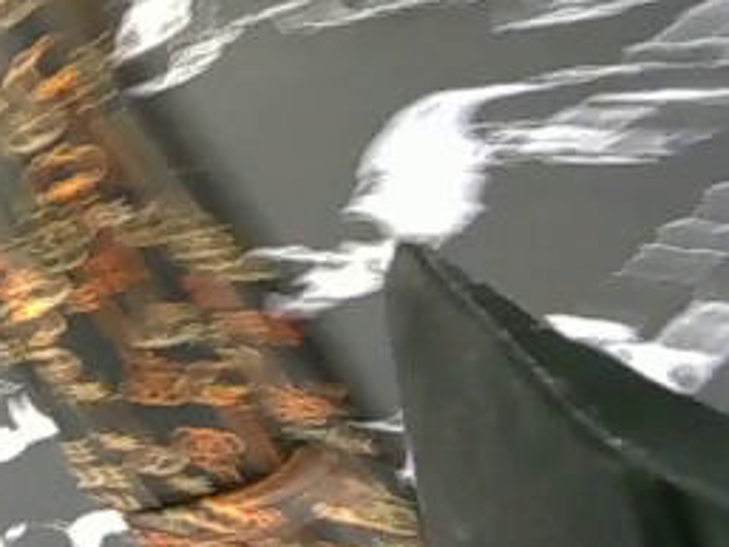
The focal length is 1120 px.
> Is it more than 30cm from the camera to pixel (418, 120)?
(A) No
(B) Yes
A
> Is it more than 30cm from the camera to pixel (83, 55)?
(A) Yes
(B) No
B
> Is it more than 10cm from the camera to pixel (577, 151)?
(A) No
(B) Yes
B
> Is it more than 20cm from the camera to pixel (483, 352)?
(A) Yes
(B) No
B
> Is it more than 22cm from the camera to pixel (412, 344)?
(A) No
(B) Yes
A
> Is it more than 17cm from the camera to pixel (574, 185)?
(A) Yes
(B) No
A
